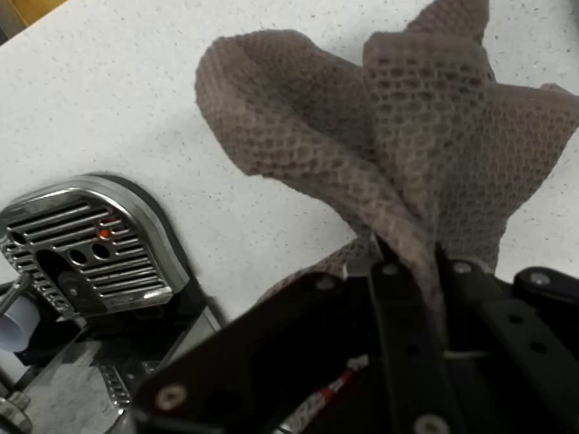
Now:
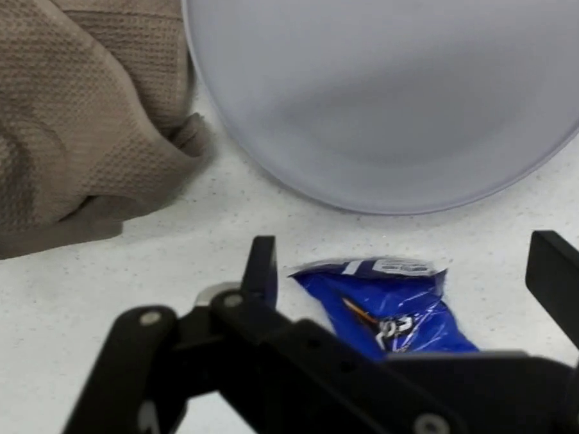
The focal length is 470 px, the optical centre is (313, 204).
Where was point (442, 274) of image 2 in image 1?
out of view
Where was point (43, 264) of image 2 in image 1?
hidden
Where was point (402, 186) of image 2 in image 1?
out of view
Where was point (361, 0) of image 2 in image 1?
out of view
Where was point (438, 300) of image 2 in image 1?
out of view
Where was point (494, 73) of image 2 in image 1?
out of view
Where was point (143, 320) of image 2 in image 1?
on the gripper
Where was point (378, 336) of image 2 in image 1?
out of view
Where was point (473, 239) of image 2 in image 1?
out of view
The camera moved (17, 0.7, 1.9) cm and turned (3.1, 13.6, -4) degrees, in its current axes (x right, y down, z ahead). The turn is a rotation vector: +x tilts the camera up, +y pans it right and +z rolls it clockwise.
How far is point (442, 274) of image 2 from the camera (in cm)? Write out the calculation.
Same point in image 1: out of view, so can't triangulate
Depth ≈ 36.5 cm
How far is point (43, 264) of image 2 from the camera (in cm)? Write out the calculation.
Same point in image 1: hidden, so can't triangulate
Depth ≈ 39.7 cm
